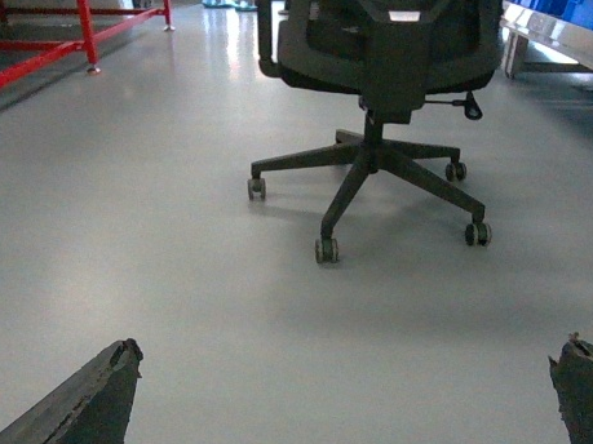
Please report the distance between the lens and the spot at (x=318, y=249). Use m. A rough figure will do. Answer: ~1.2 m
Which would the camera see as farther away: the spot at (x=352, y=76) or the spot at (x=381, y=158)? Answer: the spot at (x=381, y=158)
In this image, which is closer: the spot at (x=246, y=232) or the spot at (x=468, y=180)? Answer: the spot at (x=246, y=232)
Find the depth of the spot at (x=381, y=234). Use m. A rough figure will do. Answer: ~1.3 m
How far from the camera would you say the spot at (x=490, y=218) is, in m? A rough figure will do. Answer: ~1.4 m
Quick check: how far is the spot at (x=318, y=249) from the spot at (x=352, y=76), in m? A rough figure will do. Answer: ~0.4 m
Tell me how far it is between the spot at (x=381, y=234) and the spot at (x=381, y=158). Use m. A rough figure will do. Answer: ~0.2 m
